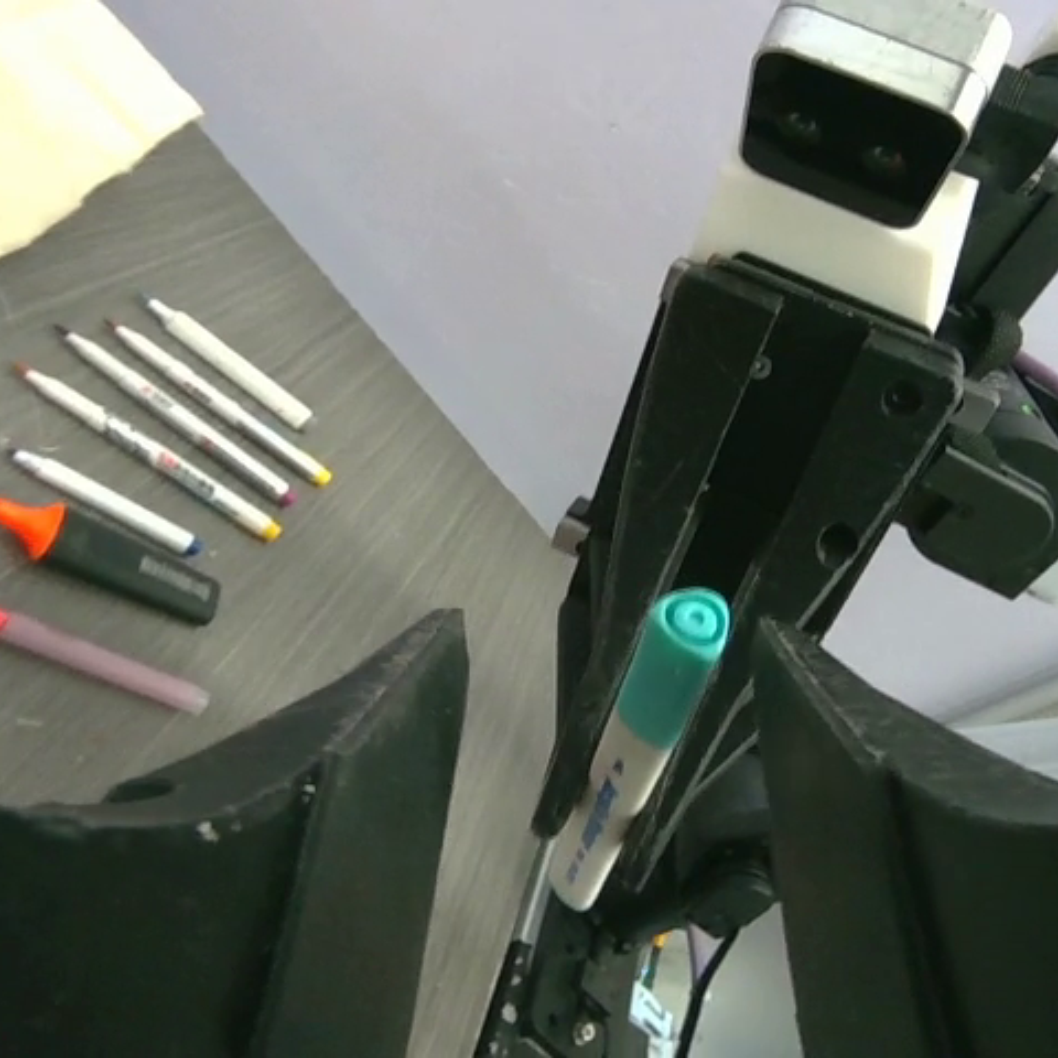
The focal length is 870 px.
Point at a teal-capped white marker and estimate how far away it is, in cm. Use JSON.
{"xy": [686, 629], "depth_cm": 12.9}
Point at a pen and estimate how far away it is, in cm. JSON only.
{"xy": [78, 406], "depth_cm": 38.4}
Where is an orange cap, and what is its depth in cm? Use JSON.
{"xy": [34, 523], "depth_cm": 33.3}
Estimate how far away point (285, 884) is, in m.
0.069
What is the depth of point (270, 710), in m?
0.395
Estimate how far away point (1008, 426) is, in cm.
28.2
